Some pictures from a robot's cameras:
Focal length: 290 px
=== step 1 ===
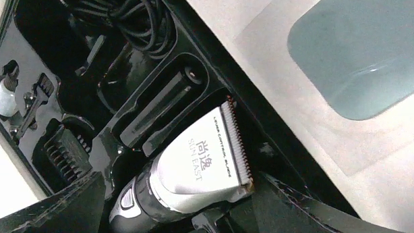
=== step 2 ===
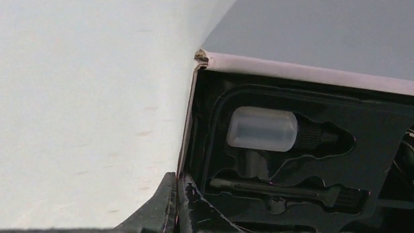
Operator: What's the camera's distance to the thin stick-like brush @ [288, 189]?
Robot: ~14.7 cm.
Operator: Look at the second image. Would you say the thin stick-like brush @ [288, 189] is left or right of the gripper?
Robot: Right.
